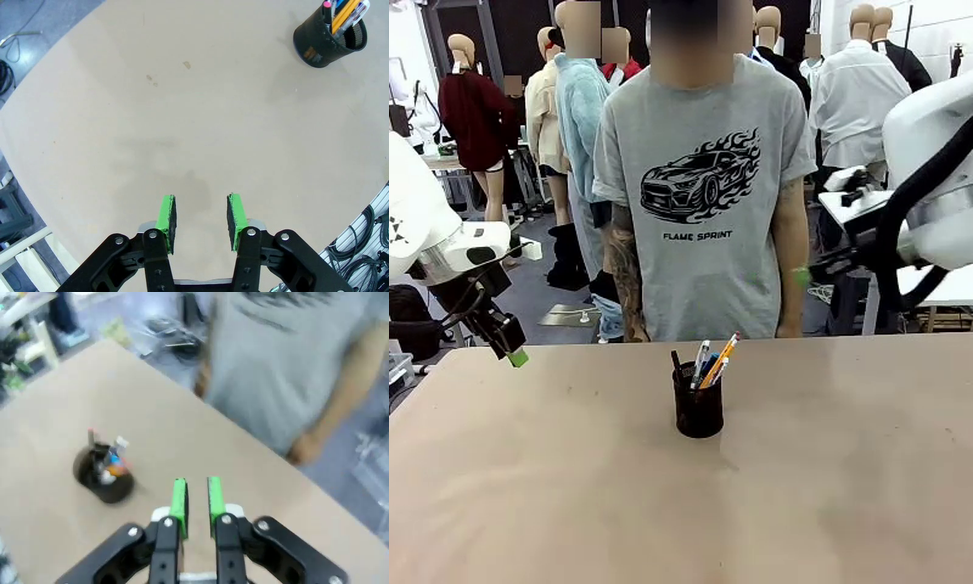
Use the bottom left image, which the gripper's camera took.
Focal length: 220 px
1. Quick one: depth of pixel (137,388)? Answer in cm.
Around 56.9 cm.
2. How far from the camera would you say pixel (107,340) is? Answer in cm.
Around 73.5 cm.
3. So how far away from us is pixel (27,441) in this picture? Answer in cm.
Around 48.3 cm.
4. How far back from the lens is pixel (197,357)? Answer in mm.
Around 1771 mm.
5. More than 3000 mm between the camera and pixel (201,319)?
Nope.
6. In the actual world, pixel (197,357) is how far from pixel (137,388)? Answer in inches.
Around 52.7 in.
